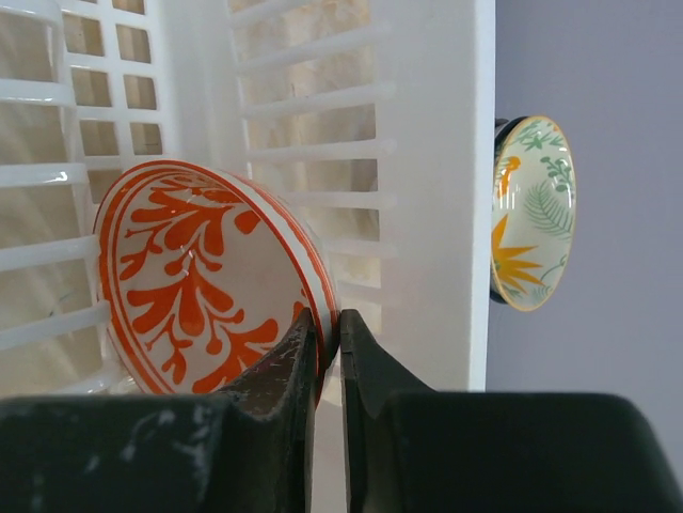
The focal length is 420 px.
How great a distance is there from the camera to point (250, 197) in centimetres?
13.6

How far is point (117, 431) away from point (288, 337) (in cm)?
8.5

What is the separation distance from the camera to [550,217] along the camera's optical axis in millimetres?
305

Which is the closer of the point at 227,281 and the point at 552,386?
the point at 227,281

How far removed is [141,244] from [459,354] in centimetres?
13.7

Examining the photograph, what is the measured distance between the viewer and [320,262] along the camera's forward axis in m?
0.14

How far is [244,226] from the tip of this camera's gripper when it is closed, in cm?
4.9

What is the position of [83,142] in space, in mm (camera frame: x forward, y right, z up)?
(179, -111, 51)

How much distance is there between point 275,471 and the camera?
0.06 meters

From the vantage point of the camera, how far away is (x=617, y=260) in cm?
44.4

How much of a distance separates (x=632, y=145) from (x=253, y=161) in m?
0.40

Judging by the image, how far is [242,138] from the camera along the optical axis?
0.20m

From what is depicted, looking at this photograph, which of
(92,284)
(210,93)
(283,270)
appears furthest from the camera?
(210,93)

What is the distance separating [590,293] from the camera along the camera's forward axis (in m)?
0.47

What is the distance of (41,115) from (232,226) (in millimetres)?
91

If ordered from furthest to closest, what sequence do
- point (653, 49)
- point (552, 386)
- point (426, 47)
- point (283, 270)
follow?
1. point (552, 386)
2. point (653, 49)
3. point (283, 270)
4. point (426, 47)

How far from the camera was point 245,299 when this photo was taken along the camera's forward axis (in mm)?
170

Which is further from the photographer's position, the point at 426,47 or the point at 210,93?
the point at 210,93

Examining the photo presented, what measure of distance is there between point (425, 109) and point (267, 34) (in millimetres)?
147

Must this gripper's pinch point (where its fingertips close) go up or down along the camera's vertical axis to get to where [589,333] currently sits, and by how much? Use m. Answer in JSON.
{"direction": "down", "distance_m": 0.065}

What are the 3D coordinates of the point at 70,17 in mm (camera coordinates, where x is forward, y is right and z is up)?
(170, -111, 99)

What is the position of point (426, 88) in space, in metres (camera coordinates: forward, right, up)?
(0.141, 0.029, 0.058)

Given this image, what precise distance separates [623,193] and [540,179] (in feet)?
0.65

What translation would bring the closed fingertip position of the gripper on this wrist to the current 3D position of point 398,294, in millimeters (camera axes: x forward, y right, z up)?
(17, 26, 7)

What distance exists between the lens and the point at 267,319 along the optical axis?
0.17 m

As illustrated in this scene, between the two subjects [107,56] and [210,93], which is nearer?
[107,56]

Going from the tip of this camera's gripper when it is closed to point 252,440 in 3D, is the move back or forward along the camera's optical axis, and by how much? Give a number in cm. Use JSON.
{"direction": "back", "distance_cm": 10.5}
